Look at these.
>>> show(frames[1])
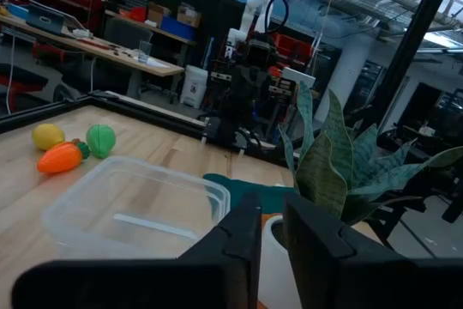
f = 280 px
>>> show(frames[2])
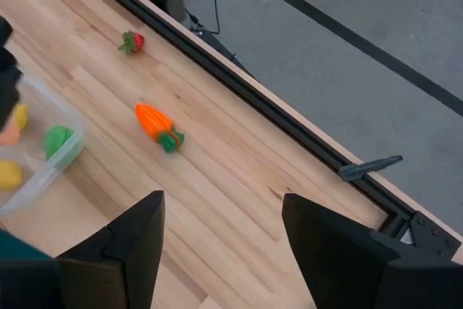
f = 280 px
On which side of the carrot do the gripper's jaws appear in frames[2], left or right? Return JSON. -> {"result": "right"}
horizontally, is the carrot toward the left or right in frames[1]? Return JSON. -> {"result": "left"}
